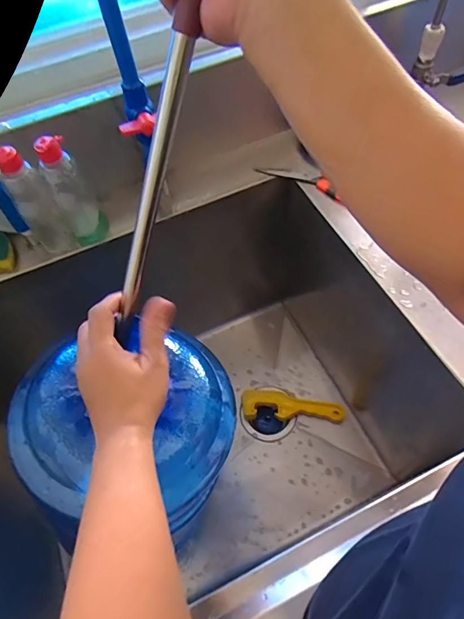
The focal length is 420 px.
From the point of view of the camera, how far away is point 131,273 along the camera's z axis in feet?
1.228

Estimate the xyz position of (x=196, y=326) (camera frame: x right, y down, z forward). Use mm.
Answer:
(-85, 41, 1000)

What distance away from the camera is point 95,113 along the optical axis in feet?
1.914

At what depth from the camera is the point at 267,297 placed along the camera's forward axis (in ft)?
3.161

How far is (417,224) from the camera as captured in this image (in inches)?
10.47

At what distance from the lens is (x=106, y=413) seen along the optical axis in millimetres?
349

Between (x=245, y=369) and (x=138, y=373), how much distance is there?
0.563 metres

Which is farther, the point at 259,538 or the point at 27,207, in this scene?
the point at 259,538

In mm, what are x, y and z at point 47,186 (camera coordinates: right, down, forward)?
(-235, -157, 529)

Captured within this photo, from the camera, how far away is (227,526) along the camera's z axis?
74.2 centimetres

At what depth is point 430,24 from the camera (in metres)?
0.608

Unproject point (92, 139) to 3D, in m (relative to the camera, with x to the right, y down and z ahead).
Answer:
(-0.205, -0.249, 0.609)

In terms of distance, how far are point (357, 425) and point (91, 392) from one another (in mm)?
607

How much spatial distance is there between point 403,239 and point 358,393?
610 mm

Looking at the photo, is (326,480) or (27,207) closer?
(27,207)

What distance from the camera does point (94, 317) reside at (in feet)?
1.196

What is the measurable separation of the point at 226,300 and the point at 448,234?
2.393 ft

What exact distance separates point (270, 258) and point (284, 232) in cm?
7.7

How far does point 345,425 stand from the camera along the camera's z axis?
82.4cm

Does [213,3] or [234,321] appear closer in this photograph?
[213,3]

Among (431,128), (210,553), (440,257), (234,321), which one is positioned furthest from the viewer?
(234,321)

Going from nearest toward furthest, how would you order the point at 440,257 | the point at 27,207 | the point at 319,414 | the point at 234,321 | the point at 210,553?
the point at 440,257 → the point at 27,207 → the point at 210,553 → the point at 319,414 → the point at 234,321

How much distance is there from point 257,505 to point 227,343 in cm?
34.0
